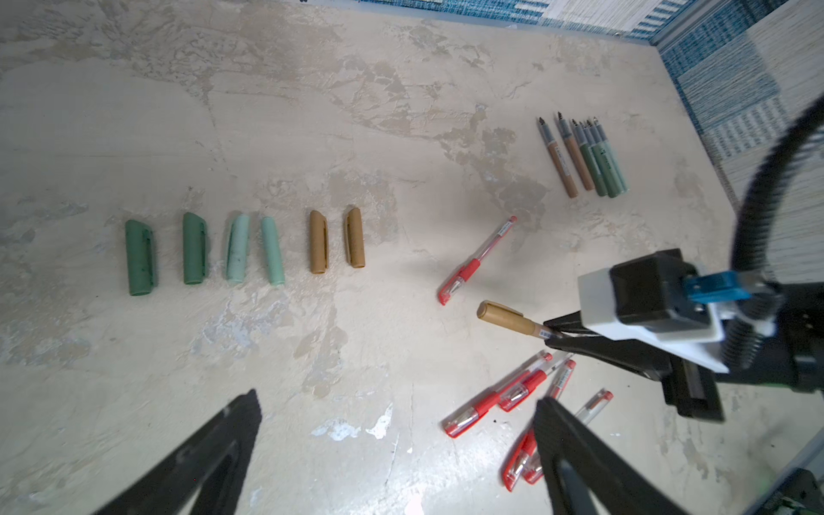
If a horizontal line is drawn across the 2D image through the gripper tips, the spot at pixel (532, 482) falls below it.
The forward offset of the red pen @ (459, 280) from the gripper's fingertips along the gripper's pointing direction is 20.7 cm.
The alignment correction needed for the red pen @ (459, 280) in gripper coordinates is 7.4 cm right and 8.3 cm down.
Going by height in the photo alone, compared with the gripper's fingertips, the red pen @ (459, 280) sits higher.
